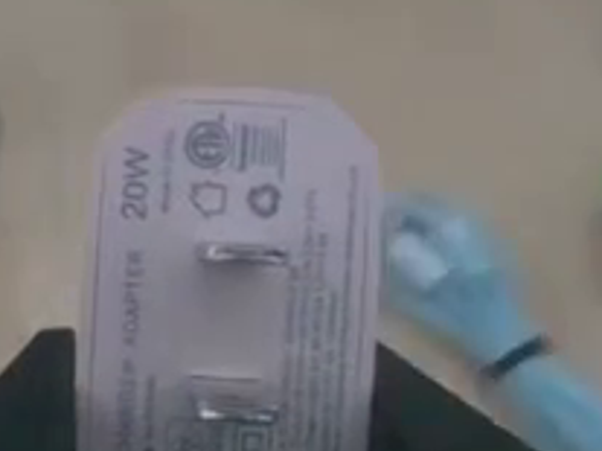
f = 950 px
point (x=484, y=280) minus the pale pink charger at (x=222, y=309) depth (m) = 0.178
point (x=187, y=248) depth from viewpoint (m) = 0.090
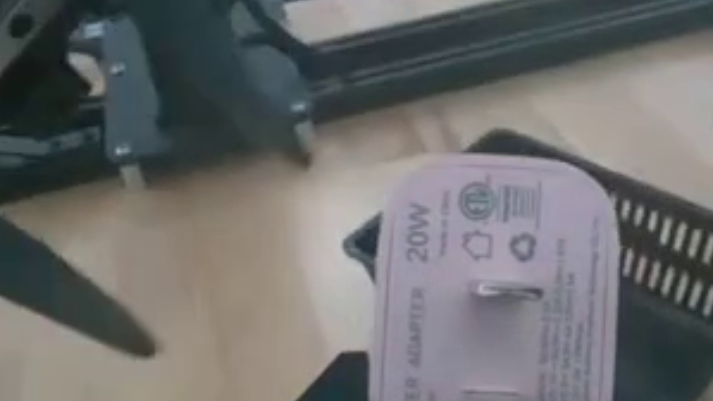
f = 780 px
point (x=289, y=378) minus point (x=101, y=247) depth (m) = -0.094
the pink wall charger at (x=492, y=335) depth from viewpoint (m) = 0.088
